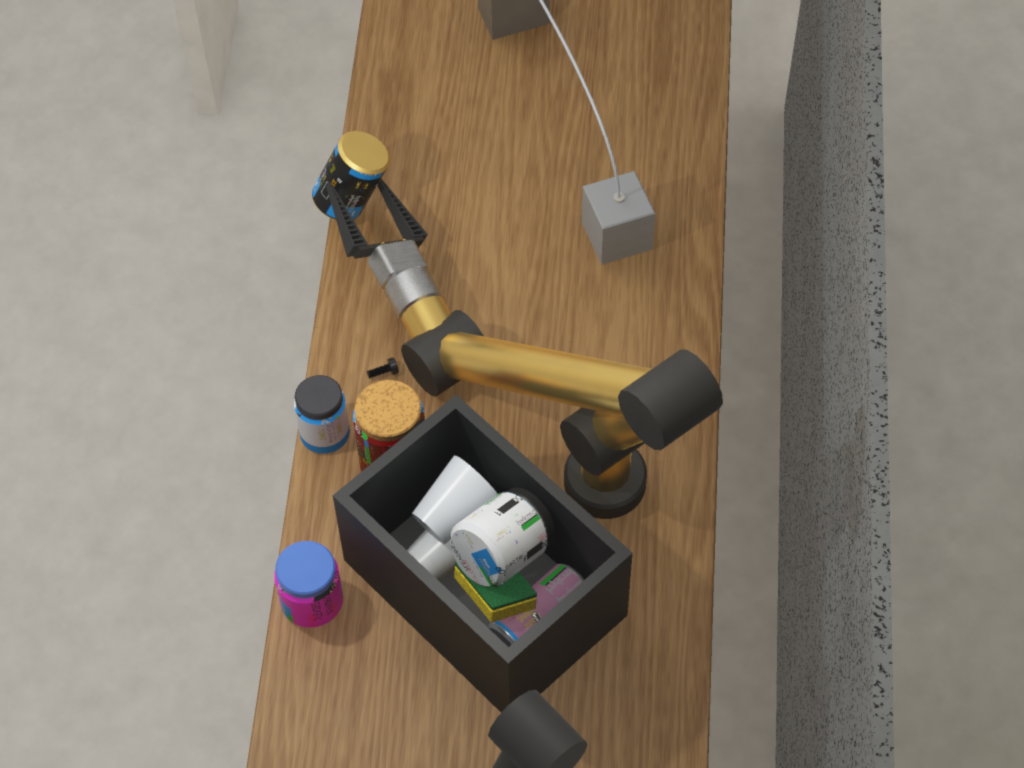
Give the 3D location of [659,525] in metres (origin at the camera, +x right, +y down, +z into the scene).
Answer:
(0.186, 0.178, 2.653)

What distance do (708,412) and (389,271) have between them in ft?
1.918

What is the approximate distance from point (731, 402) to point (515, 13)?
3.083 ft

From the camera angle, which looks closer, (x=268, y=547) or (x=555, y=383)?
(x=555, y=383)

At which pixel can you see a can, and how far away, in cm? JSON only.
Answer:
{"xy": [352, 173], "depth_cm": 278.7}

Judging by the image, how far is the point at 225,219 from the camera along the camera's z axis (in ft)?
12.817

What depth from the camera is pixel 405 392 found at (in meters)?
2.586

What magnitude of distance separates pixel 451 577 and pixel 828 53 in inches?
41.97

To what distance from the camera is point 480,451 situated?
8.457 ft

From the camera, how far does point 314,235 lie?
388.5 cm

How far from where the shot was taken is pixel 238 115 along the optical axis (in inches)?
158.85

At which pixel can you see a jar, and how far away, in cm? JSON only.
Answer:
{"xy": [308, 584], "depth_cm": 251.1}

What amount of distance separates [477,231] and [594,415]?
46.6 cm

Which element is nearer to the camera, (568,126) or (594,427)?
(594,427)

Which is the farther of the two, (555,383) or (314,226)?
(314,226)

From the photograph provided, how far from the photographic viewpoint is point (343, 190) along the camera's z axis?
2.813 metres

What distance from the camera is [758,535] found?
139.73 inches

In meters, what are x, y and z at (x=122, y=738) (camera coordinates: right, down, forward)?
(-0.624, 0.568, 3.372)

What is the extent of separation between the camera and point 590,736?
8.223 ft
